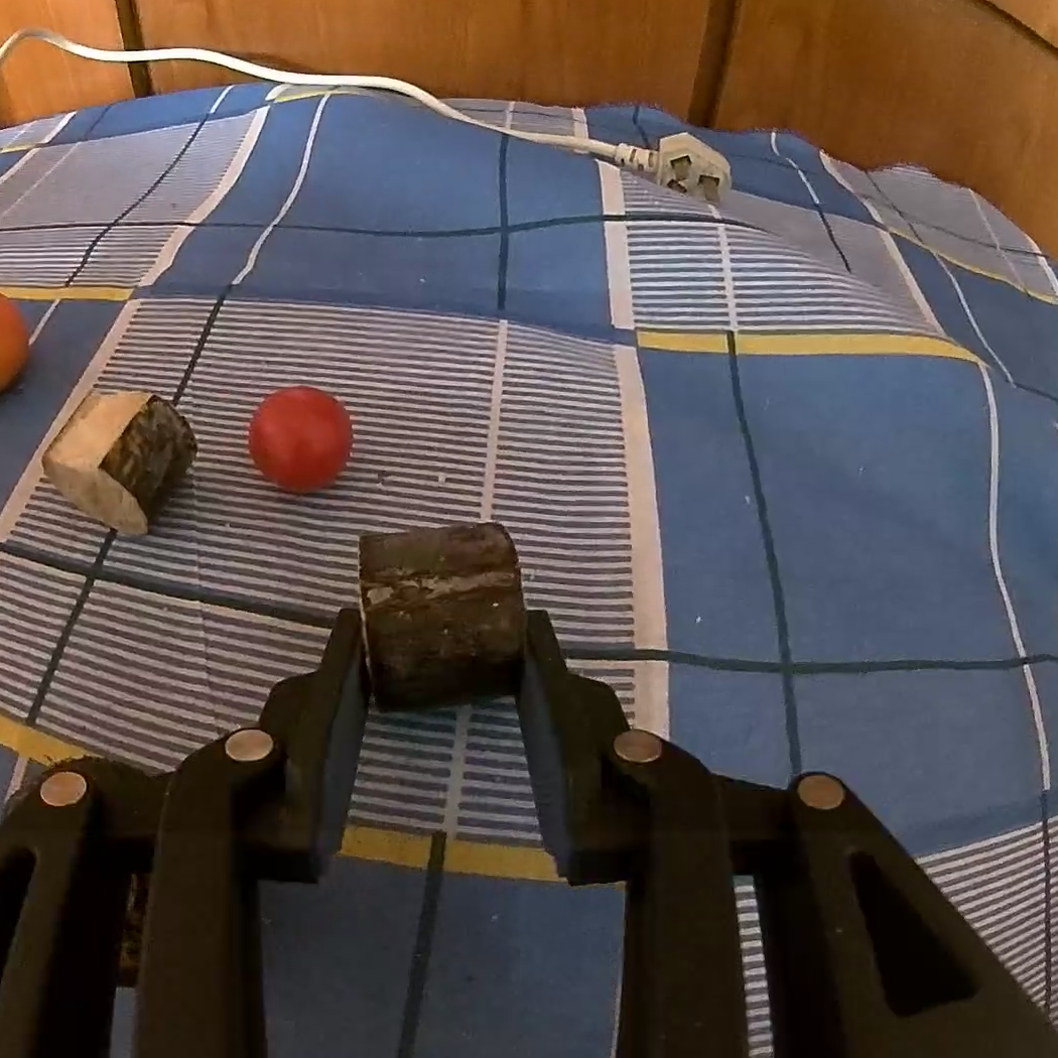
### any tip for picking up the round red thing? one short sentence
Close the jaws slowly and grip it lightly, since it may roll or squash.

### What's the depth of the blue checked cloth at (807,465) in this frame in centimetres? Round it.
The camera is 16 centimeters from the blue checked cloth at (807,465).

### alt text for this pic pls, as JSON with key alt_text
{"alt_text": "A black two-fingered gripper around a piece of wood on a blue checked cloth, with a red ball-shaped item, another wood piece and a white cable nearby."}

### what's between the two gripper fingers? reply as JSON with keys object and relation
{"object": "bark-covered piece of wood", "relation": "between the gripper fingers"}

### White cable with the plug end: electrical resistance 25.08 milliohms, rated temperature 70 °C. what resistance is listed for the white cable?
25.08 milliohms

